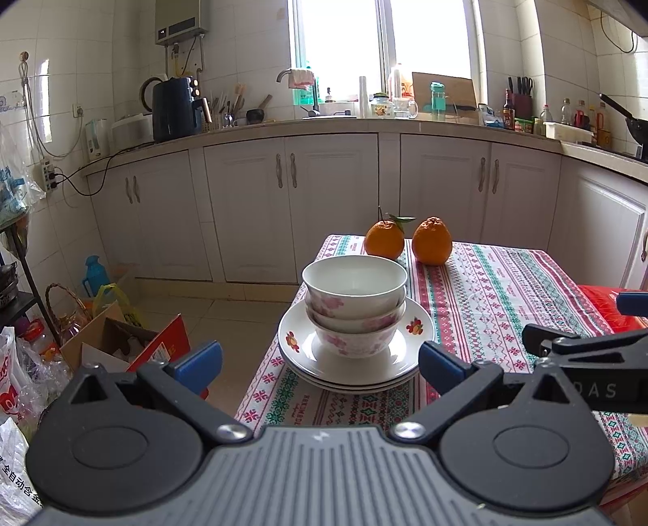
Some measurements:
> What's the depth of the spot at x=96, y=306 in this frame?
Options: 37 inches | 77 inches
37 inches
> please estimate depth for the spot at x=287, y=306
Options: 41 inches | 57 inches
57 inches
> Which is at a greater distance from the camera, the spot at x=455, y=115 or the spot at x=297, y=384?
Options: the spot at x=455, y=115 | the spot at x=297, y=384
the spot at x=455, y=115
